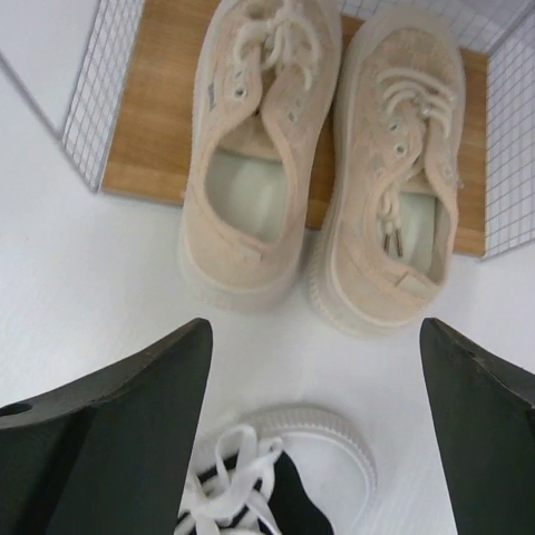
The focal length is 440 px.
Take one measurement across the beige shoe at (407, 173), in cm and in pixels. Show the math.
Actual size ~ 8.2 cm
Opposite edges: (336, 163), (458, 181)
Apparent size = sqrt((458 - 336)**2 + (181 - 163)**2) = 123 px
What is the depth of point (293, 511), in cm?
24.7
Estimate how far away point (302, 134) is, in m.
0.254
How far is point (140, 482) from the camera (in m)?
0.091
